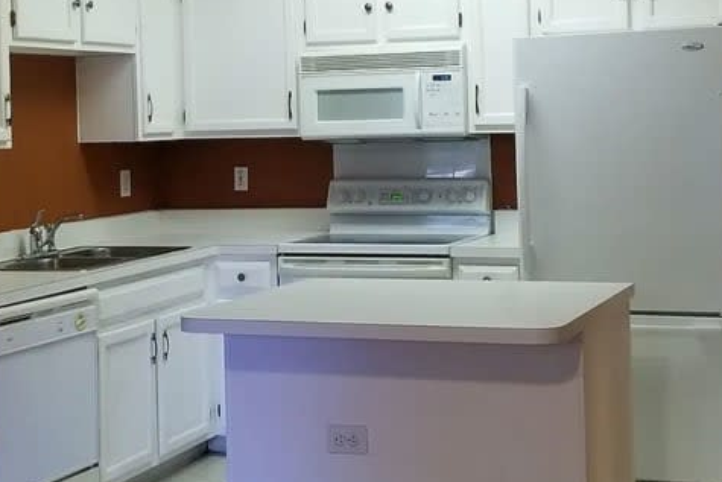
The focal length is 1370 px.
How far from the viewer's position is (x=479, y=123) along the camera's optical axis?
17.6 ft

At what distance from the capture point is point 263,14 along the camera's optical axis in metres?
5.70

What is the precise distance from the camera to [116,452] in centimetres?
488

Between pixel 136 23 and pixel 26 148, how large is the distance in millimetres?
657

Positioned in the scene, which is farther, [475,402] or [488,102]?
[488,102]

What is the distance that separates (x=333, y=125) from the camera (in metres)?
5.58

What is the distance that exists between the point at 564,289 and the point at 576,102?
1203mm

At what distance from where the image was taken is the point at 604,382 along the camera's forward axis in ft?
11.7

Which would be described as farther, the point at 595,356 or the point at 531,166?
the point at 531,166

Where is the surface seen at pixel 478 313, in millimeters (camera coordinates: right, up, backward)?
(293, -182, -3428)

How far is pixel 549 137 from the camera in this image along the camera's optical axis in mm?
4880

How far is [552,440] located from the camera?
132 inches

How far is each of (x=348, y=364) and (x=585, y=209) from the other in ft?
5.29

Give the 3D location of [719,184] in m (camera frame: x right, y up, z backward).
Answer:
(1.23, 0.19, -4.65)

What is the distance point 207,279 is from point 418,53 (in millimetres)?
1242

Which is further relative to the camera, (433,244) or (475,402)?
(433,244)

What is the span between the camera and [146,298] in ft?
16.7

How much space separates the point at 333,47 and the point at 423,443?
251cm

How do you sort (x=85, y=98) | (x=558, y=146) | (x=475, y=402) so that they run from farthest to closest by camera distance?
(x=85, y=98), (x=558, y=146), (x=475, y=402)

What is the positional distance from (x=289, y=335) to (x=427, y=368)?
1.17ft

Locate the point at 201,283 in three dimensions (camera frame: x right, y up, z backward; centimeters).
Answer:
(-64, -17, -554)

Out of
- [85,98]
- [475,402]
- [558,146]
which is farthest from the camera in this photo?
[85,98]

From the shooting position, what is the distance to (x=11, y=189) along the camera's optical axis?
5.37m
